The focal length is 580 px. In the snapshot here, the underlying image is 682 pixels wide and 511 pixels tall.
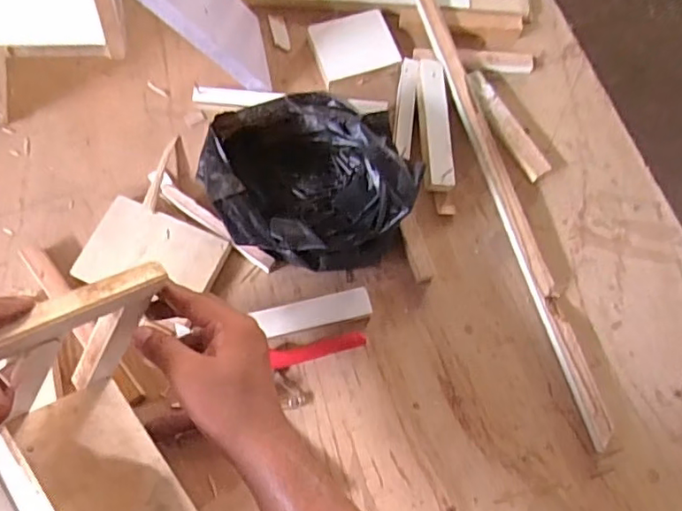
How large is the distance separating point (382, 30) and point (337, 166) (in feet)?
0.551

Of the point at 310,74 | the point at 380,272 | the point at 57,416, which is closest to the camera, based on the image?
the point at 57,416

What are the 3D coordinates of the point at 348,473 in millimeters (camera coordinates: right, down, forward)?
(7, 196, 526)

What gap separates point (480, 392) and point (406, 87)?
0.333m

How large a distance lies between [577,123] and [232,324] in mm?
456

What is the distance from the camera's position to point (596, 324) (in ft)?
1.896

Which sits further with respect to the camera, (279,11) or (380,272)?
(279,11)

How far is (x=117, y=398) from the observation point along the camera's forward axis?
0.501 meters

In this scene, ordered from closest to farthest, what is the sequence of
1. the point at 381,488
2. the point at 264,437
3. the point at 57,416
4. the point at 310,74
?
the point at 264,437 → the point at 57,416 → the point at 381,488 → the point at 310,74

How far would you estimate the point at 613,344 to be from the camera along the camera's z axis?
22.54 inches

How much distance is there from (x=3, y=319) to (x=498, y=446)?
1.376 ft

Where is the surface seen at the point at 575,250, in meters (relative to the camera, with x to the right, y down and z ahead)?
(0.242, -0.005, 0.604)

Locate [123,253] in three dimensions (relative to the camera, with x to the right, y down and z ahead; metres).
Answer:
(-0.212, -0.002, 0.567)

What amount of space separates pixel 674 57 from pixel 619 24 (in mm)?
160

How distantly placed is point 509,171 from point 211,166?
1.030ft

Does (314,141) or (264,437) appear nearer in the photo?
(264,437)

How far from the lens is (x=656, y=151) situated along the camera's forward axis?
1482mm

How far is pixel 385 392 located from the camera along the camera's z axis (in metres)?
0.550

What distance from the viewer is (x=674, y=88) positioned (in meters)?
1.454

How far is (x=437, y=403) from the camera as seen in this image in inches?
21.61

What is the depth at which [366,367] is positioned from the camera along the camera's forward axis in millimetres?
557

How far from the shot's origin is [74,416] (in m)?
0.472

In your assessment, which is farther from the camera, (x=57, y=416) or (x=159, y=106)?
(x=159, y=106)
